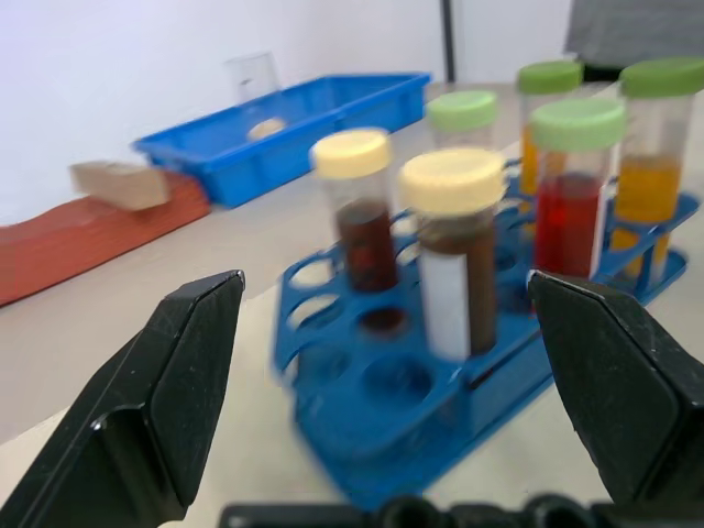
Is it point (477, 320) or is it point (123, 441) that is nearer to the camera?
point (123, 441)

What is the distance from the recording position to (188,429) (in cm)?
7.0

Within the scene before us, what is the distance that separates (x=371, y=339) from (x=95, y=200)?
41.7cm

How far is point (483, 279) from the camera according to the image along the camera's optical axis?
15.0 cm

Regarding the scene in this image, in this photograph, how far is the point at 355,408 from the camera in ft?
0.501

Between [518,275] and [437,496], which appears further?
[518,275]

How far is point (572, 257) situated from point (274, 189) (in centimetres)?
37.5

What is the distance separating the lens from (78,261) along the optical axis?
40.3cm

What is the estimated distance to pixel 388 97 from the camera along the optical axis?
56.4 centimetres

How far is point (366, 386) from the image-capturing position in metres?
0.163

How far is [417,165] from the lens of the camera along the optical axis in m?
0.146

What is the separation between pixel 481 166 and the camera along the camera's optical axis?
0.136 m

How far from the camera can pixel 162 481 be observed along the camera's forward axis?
2.57 inches

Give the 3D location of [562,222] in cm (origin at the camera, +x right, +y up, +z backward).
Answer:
(9.1, 1.7, -18.1)

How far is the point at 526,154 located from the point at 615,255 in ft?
0.292

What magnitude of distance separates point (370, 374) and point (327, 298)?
66mm

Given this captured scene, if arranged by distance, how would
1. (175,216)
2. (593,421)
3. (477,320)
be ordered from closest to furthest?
(593,421) < (477,320) < (175,216)

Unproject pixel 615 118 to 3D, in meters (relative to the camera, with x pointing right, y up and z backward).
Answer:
(0.100, 0.054, -0.159)

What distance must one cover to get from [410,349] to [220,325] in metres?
0.103

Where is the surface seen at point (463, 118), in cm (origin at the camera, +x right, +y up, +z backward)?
(5.5, 6.9, -20.3)

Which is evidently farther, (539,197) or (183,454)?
(539,197)

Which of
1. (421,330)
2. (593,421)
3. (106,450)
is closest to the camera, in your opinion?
(106,450)

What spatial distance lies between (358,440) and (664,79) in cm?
20.8
